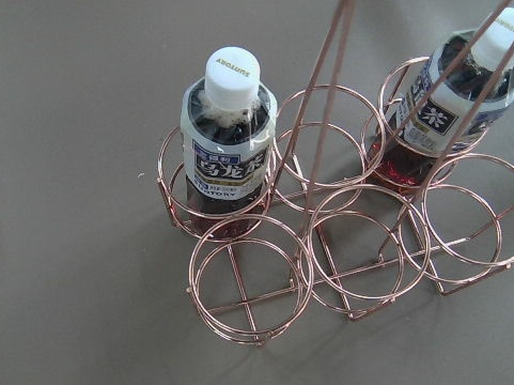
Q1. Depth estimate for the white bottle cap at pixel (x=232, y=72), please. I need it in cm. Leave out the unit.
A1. 27.1

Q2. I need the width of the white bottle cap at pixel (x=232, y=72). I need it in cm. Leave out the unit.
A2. 2.9

